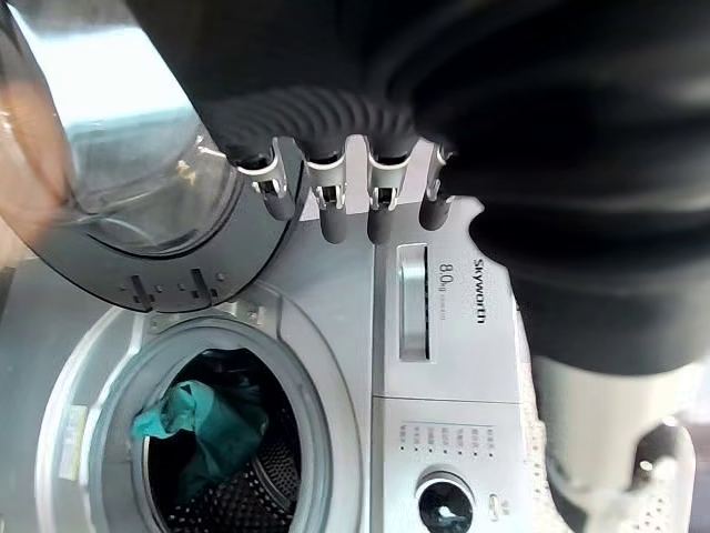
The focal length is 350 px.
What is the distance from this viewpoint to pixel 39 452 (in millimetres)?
434

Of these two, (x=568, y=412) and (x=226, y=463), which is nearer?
(x=568, y=412)

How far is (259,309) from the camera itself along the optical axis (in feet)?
1.316

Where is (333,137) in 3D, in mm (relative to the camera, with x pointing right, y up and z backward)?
(-7, 36, -82)

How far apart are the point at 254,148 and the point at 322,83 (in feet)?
0.130

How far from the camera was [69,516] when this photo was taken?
41.7 centimetres

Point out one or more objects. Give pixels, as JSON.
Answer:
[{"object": "drum", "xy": [277, 475]}]

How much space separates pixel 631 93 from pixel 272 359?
1.258 feet

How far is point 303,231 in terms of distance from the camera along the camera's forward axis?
1.328 feet

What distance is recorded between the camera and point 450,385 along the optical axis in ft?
1.086

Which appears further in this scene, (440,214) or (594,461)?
(440,214)

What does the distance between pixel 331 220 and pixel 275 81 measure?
0.105 m

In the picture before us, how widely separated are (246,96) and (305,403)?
336 millimetres

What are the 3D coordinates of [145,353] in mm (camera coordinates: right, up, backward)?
(-281, -85, -453)

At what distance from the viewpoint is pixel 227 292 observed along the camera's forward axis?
377mm

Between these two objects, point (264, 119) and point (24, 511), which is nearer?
point (264, 119)

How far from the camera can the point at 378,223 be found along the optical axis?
186 mm

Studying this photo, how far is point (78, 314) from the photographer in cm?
46.2
